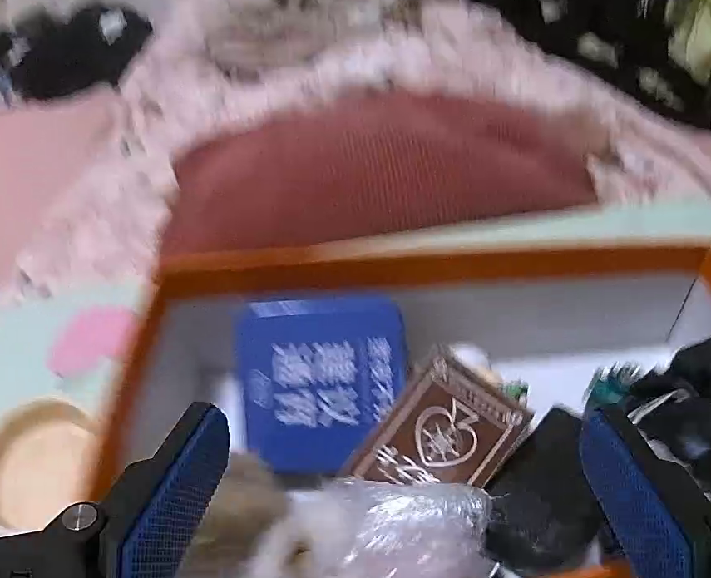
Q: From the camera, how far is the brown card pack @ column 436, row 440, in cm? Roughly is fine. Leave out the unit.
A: 16
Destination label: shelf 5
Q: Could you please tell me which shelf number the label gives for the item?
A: Shelf 5
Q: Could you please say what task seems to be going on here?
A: The gripper seems to be picking items out of a box or placing them into it.
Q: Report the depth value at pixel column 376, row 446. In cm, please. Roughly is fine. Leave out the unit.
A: 16
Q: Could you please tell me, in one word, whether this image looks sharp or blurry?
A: Blurry
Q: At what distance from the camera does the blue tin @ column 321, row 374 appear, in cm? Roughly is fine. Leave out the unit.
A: 18
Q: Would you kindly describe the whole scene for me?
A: A gripper with two blue-padded fingers is above an open box with an orange rim, which holds a mix of small items, including a blue square container, a brown patterned pack and something in clear plastic. The box sits on a pale green surface, with a round beige object to its left. Behind it are a reddish ribbed cushion-like shape and pink patterned fabric.
